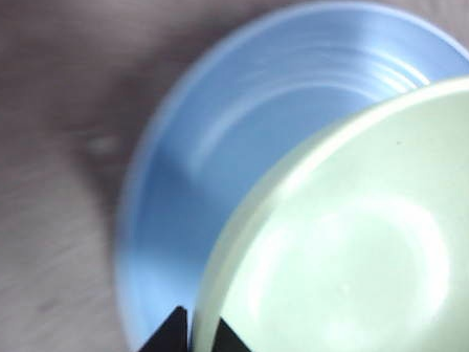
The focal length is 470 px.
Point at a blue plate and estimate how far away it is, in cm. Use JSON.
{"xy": [309, 64], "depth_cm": 21.0}
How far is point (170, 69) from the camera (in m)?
0.205
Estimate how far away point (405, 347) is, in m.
0.165
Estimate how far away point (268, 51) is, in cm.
19.7
